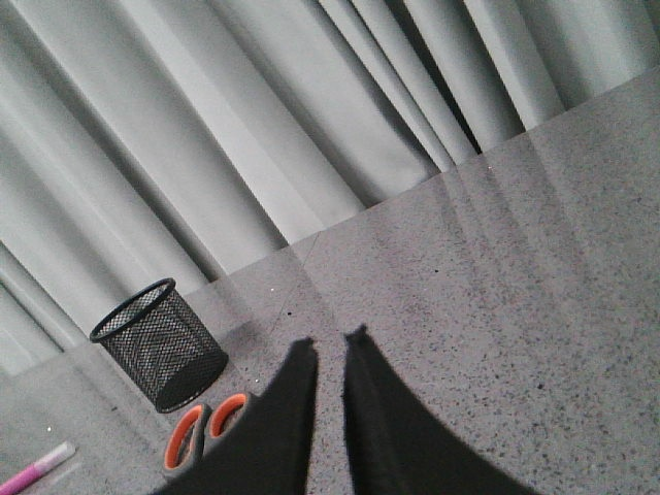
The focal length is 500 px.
Q: Left or right: where is the scissors seen at (184, 451) relative to the jaws?
a: left
b: right
A: a
Q: At what distance from the camera does the scissors seen at (184, 451) appear?
a: 93.2 centimetres
b: 143.4 centimetres
c: 60.6 centimetres
d: 39.4 centimetres
A: d
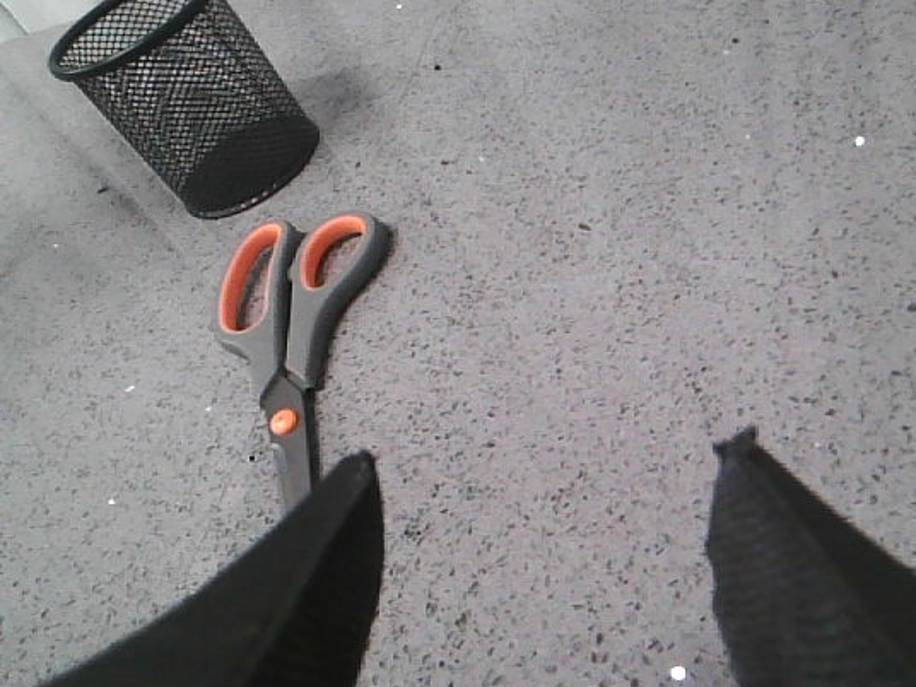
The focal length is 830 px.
Q: Left or right: where is the scissors seen at (282, 346) relative to the jaws?
a: left
b: right
A: a
Q: At what distance from the camera does the scissors seen at (282, 346) appear?
a: 22.0 centimetres
b: 34.1 centimetres
A: b
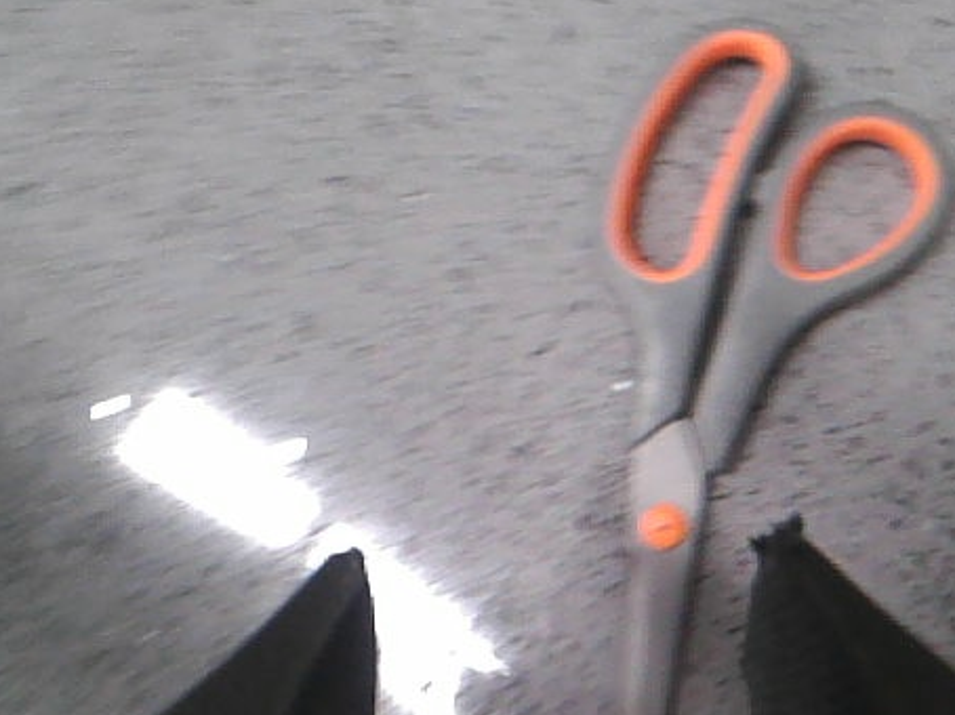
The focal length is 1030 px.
Q: Left or right: where is the scissors seen at (716, 318) relative to the jaws?
a: left
b: right
A: b
Q: At what distance from the camera does the scissors seen at (716, 318) appear?
a: 40.7 centimetres
b: 23.8 centimetres
A: b
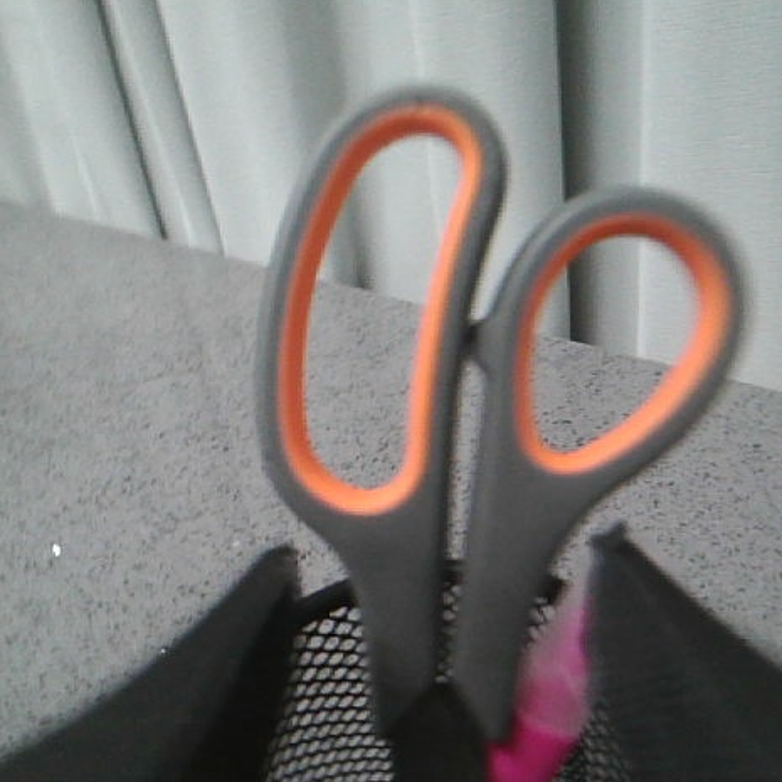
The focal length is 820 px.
Q: Left or right: where is the scissors seen at (535, 488) relative to the jaws?
a: right
b: left
A: a
Q: At what distance from the camera does the scissors seen at (535, 488) appear?
a: 37.1 centimetres
b: 19.7 centimetres
c: 10.5 centimetres
A: c
